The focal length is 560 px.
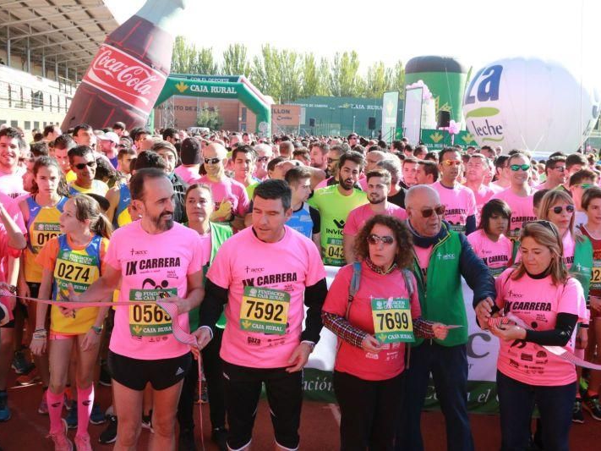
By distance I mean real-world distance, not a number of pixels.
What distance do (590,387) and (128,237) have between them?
4106mm

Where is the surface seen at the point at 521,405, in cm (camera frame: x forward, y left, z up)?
(339, -132, -108)

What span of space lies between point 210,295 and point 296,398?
2.54ft

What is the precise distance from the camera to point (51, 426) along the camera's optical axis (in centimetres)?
390

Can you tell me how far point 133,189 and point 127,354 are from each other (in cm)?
92

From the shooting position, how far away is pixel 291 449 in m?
3.28

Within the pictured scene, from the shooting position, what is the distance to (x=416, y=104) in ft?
90.0

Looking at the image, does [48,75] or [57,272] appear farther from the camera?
[48,75]

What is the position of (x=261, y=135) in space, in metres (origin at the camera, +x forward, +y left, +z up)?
(26.93, 1.86, 4.29)

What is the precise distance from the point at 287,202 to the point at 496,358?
9.04 feet

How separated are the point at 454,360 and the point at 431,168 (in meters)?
3.33

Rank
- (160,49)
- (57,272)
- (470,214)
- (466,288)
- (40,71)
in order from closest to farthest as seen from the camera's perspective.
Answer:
(57,272)
(466,288)
(470,214)
(160,49)
(40,71)

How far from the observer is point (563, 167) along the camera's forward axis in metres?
6.89

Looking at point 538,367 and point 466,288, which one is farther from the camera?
point 466,288

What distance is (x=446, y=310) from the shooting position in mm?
3556

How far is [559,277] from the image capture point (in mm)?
3298

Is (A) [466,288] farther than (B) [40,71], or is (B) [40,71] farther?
(B) [40,71]

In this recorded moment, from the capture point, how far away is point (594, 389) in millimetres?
4892

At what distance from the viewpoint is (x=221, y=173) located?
5617 mm

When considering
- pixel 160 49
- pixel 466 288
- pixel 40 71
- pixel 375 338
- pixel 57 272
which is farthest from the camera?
pixel 40 71

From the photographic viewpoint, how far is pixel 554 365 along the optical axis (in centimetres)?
332

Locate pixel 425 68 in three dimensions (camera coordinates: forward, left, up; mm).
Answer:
(45446, -10052, 12640)

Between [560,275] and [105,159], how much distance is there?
467 centimetres
